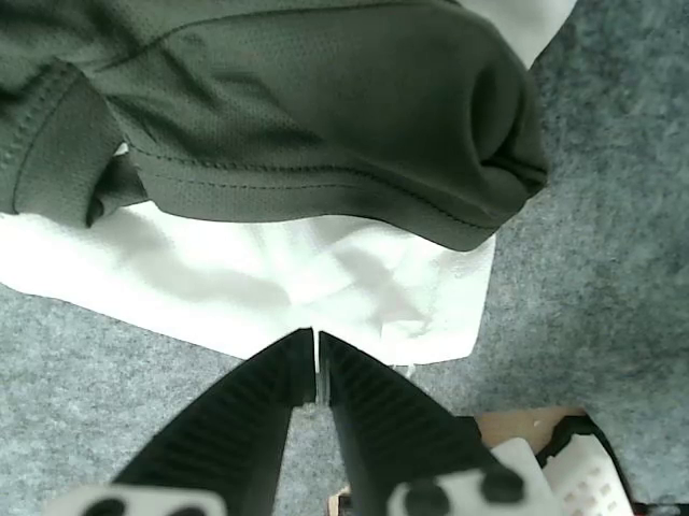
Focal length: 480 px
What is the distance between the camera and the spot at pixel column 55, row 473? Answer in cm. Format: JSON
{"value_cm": 22.5}
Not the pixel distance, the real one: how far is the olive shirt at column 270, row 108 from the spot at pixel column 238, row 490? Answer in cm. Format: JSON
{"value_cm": 9.5}
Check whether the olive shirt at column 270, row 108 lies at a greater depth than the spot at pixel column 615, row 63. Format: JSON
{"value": false}
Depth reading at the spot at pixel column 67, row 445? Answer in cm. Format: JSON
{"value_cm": 21.9}
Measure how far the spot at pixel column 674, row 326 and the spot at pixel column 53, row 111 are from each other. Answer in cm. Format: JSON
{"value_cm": 22.9}
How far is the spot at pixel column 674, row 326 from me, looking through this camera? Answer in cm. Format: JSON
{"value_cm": 19.8}
